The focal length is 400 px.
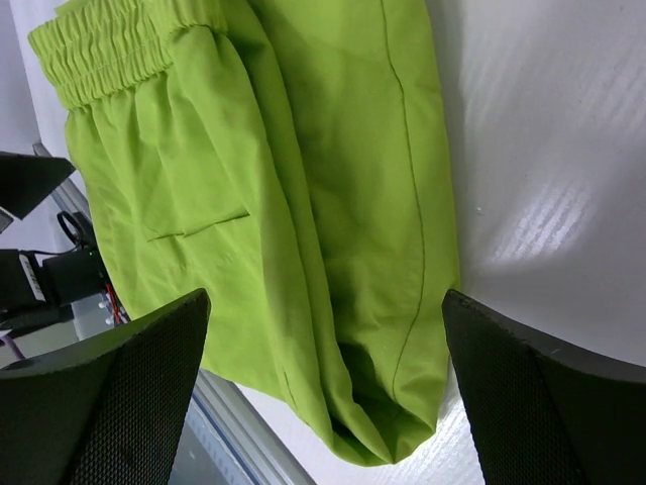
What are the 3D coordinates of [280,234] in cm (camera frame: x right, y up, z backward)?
(-2.0, 0.3, -16.4)

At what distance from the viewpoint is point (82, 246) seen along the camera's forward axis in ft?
1.68

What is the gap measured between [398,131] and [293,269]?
69 millimetres

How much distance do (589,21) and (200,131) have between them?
0.538ft

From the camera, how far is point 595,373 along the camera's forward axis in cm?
6.6

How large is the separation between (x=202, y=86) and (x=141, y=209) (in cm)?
11.9

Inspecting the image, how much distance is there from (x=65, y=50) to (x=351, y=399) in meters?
0.25

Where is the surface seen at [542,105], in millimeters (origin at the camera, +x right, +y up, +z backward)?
(69, 43, -125)

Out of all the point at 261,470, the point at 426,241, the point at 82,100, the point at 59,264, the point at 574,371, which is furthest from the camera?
the point at 59,264

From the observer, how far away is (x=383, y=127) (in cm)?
15.3

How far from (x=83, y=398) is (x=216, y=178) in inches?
5.73

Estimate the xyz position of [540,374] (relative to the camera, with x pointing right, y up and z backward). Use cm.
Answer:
(4.5, -2.8, -8.1)

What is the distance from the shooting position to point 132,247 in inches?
11.81

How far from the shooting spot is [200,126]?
0.20 metres

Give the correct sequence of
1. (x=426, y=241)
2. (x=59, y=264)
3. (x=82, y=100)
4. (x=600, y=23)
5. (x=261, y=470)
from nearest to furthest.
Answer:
(x=600, y=23), (x=426, y=241), (x=82, y=100), (x=261, y=470), (x=59, y=264)

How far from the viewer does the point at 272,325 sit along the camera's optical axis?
0.17m

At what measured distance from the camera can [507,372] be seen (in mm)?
96

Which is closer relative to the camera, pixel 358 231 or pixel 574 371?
pixel 574 371

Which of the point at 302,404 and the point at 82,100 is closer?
the point at 302,404

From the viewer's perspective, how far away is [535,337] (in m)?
0.09

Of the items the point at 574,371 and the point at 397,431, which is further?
the point at 397,431

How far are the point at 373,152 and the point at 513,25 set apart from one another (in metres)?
0.06

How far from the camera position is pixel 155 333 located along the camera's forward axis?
9.8 cm
